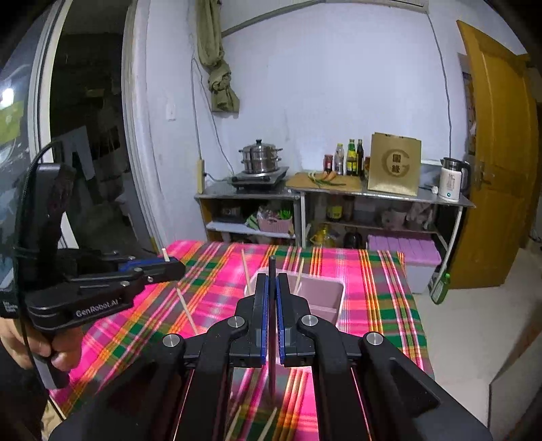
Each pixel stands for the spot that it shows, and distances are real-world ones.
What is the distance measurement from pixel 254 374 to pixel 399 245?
51.05 inches

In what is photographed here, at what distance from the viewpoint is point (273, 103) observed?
1397 mm

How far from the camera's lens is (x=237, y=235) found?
1.677 m

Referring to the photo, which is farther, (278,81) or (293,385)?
(278,81)

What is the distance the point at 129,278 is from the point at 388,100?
1635mm

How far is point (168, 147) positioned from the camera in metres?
1.114

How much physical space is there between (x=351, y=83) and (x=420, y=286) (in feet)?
4.950

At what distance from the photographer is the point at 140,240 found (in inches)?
75.11

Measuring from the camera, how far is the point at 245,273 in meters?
0.564

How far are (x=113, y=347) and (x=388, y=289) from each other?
2.220ft

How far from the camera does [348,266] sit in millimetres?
545

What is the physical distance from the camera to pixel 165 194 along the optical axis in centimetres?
116.0

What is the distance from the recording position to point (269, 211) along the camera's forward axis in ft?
4.387

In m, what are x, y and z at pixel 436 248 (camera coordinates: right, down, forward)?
(1.161, 0.147, 1.105)

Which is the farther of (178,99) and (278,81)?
(278,81)

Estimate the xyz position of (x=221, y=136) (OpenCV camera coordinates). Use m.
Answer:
(-0.398, -0.745, 1.555)

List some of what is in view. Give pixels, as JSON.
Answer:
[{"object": "dark chopstick", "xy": [272, 271]}]

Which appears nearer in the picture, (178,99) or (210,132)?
(178,99)
